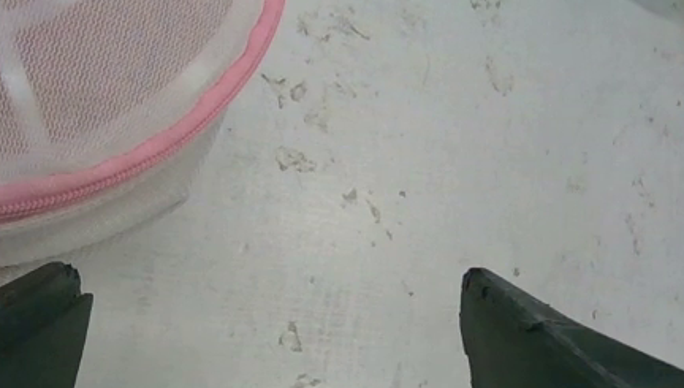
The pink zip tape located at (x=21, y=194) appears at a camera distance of 13.5 centimetres.
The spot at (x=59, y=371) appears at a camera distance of 12.9 centimetres.
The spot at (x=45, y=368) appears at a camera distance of 12.1 centimetres.
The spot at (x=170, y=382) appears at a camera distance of 26.8 centimetres.
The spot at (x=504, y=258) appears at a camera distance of 39.2 centimetres.
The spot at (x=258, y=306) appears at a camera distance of 29.6 centimetres.
